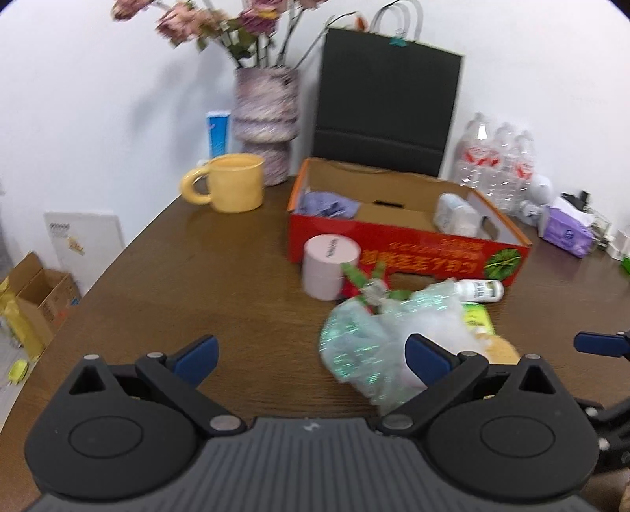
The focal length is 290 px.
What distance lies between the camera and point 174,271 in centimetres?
32.7

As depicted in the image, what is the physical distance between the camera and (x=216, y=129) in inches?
20.52

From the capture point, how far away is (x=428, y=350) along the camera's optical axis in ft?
0.38

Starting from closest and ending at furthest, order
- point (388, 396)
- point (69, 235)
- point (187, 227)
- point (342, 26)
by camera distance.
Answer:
point (388, 396) → point (187, 227) → point (342, 26) → point (69, 235)

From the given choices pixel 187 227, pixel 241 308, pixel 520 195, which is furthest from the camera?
pixel 520 195

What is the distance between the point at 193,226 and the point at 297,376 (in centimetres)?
29.2

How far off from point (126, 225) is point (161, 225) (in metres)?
0.49

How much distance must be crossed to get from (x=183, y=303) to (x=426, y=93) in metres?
0.51

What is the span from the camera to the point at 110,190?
705mm

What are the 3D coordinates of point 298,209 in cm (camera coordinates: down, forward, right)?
(-7.0, 36.4, -1.8)

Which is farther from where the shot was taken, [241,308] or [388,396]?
[241,308]

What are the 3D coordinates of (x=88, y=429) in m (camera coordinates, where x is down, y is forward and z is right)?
(0.037, 0.044, -0.051)

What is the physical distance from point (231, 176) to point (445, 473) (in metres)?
0.45

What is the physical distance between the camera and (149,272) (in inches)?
12.61

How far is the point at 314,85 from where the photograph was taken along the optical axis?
0.54 metres

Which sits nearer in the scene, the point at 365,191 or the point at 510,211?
the point at 365,191

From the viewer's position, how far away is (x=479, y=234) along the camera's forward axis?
0.44 m

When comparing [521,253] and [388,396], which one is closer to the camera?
[388,396]

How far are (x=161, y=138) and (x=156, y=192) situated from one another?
15.5 centimetres

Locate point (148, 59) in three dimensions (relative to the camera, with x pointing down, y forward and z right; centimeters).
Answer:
(-50.1, 50.1, -40.1)

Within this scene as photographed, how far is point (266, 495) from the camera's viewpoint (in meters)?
0.04

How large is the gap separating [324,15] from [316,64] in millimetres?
119

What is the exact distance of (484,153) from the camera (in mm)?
536
